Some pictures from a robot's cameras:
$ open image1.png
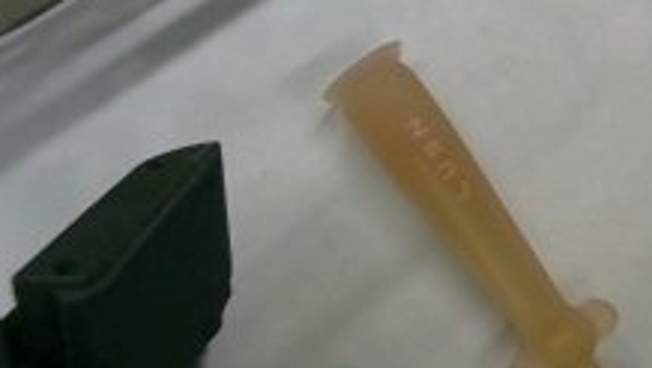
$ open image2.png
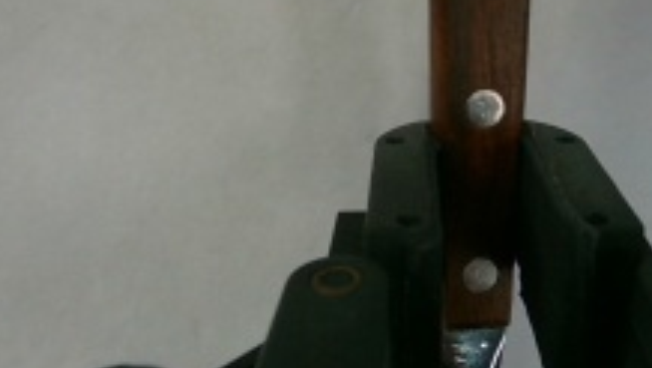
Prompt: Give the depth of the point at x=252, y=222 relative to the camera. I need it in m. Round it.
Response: around 0.13 metres

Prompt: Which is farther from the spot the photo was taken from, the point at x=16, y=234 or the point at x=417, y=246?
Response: the point at x=16, y=234

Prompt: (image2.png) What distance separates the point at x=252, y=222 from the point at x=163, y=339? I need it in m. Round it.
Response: around 0.03 metres

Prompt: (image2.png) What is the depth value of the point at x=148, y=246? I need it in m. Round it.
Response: around 0.14 metres

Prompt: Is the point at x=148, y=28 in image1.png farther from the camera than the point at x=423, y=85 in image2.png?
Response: yes

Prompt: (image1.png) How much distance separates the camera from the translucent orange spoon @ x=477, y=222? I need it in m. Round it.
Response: around 0.14 metres

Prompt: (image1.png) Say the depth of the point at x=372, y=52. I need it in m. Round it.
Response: around 0.14 metres

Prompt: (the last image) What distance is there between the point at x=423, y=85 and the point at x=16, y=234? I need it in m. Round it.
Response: around 0.08 metres

